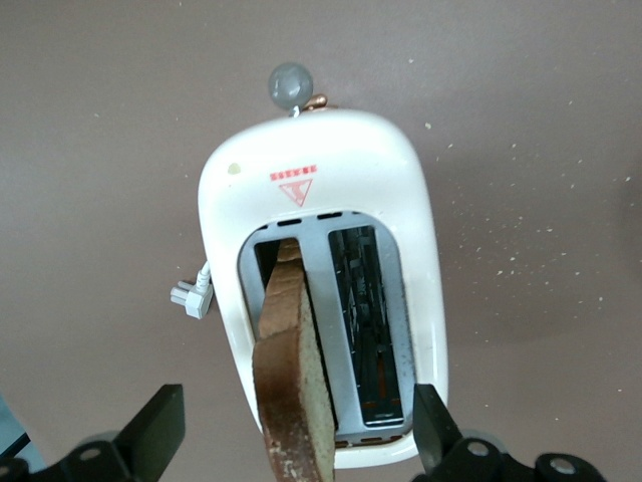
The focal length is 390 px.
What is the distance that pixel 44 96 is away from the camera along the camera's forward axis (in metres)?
0.358

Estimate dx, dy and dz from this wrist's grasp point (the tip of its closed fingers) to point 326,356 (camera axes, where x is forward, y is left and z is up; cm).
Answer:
(6.8, -1.2, -0.4)

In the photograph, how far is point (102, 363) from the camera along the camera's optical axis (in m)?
0.438

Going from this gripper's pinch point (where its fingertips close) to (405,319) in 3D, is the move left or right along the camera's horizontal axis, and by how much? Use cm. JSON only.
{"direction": "right", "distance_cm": 5.6}

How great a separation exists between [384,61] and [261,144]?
185mm

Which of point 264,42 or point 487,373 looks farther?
point 487,373

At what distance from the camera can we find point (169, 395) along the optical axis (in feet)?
0.455

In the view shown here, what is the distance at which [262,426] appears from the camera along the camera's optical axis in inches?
6.26

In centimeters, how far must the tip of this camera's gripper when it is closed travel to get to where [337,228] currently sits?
8.6

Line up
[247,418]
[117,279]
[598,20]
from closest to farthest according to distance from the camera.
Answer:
[598,20] < [117,279] < [247,418]

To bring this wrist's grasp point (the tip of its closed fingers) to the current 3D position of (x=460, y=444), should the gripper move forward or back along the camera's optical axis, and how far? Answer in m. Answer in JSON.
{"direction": "back", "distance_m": 0.057}

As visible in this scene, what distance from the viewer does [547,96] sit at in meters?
0.323

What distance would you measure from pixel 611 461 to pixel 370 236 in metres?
0.425

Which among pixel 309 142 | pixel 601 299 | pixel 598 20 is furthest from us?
pixel 601 299

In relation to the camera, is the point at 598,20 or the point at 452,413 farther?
the point at 452,413

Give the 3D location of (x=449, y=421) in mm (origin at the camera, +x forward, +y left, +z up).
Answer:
(121, -39, -55)

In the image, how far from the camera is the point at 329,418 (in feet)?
0.751

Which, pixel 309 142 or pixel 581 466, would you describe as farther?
pixel 309 142

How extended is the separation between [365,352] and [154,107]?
0.286 m

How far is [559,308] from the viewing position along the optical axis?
1.230 ft

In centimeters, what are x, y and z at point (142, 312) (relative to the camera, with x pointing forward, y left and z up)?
(41.5, 19.4, -7.2)

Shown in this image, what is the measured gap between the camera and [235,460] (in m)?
0.463

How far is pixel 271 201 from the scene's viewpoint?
20.1 centimetres

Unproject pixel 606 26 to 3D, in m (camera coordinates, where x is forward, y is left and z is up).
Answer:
(0.306, -0.223, 0.173)

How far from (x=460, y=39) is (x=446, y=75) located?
0.095ft

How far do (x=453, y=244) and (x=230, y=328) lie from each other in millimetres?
230

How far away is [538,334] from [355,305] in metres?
0.253
